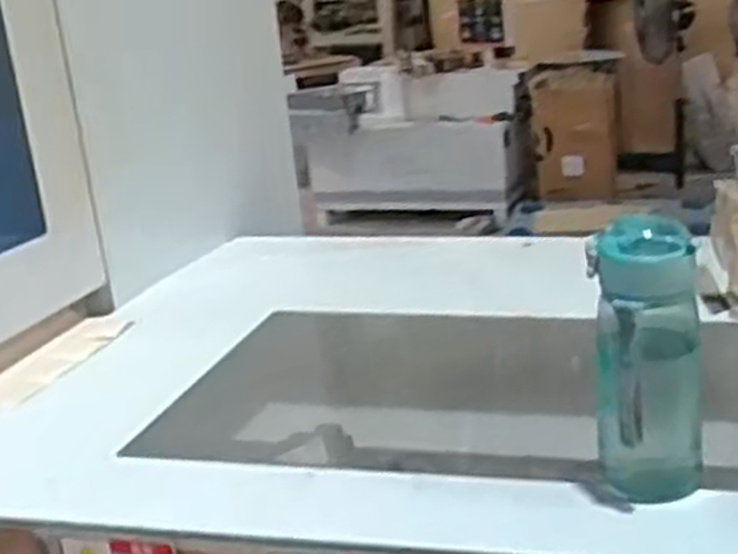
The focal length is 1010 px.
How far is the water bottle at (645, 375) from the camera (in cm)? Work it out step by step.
Endpoints: (637, 213), (654, 503)
Real size ≈ 21.0 cm
Size in pixels = √((654 − 637)² + (503 − 213)²) = 290 px
Depth = focal length × real size / size in pixels = 1010 × 21.0 / 290 = 73.1 cm
